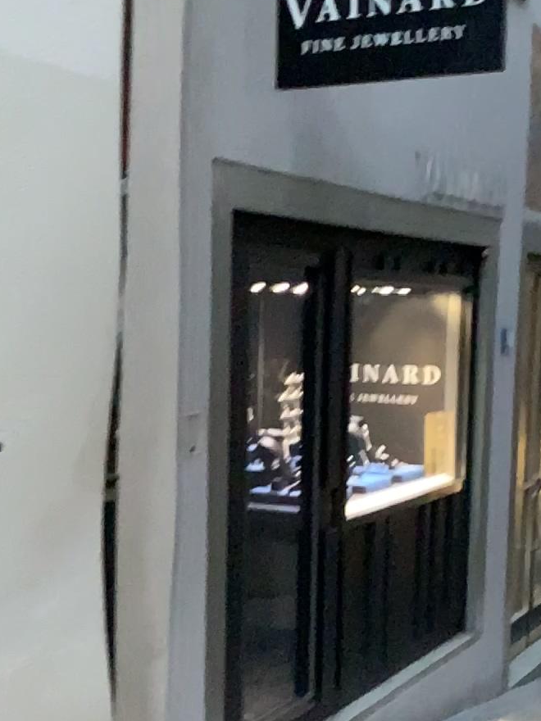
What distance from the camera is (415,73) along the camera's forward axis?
417cm

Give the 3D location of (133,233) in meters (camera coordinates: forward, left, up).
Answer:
(3.81, 0.40, 0.36)

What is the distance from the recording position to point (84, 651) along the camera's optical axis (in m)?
3.30

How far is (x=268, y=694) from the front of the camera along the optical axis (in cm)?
492

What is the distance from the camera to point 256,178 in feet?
15.0

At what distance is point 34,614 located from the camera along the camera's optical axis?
3085 mm

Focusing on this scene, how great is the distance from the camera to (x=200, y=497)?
14.1 feet

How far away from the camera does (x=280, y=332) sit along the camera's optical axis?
4915 millimetres

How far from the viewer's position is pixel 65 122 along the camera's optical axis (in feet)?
10.1

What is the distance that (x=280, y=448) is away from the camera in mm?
4888
